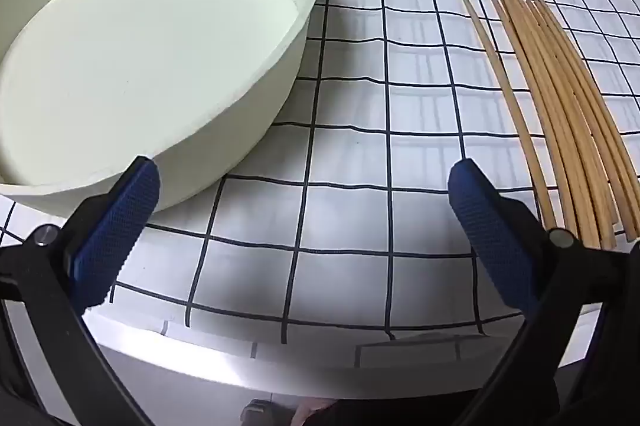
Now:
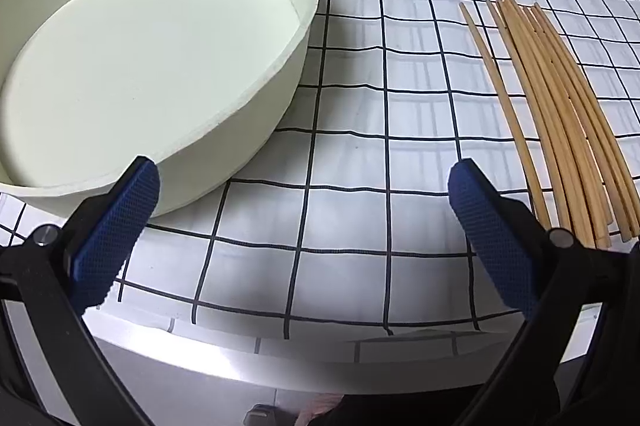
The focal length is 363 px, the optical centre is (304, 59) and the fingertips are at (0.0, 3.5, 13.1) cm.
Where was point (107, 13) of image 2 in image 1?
[99, 4]
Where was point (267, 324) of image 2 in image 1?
[264, 328]
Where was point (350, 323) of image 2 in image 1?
[351, 326]
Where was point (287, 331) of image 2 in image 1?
[285, 336]
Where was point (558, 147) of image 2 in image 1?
[563, 144]
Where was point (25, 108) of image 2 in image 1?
[15, 104]
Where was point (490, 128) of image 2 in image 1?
[494, 123]
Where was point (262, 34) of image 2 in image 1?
[259, 25]
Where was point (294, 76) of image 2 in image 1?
[292, 68]
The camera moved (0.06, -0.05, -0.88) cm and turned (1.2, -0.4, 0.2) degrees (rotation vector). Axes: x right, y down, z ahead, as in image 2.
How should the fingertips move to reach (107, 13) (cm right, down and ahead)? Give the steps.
Same point in image 1: (99, 4)
Lens distortion: too large to triangulate
Depth: about 28.9 cm
Right of the camera: about -17.7 cm
Down from the camera: about -4.1 cm
From the fingertips = (right, down, depth) - fingertips = (-17.7, -4.1, 28.9) - (0.0, 3.5, 13.1) = (-17.7, -7.6, 15.8) cm
Between the fingers? no
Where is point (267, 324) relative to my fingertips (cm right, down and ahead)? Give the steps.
Same point in image 1: (264, 328)
Lens distortion: too large to triangulate
Depth: about 13.9 cm
Right of the camera: about -1.8 cm
Down from the camera: about 12.6 cm
From the fingertips = (right, down, depth) - fingertips = (-1.8, 12.6, 13.9) - (0.0, 3.5, 13.1) = (-1.8, 9.1, 0.8) cm
Between the fingers? no
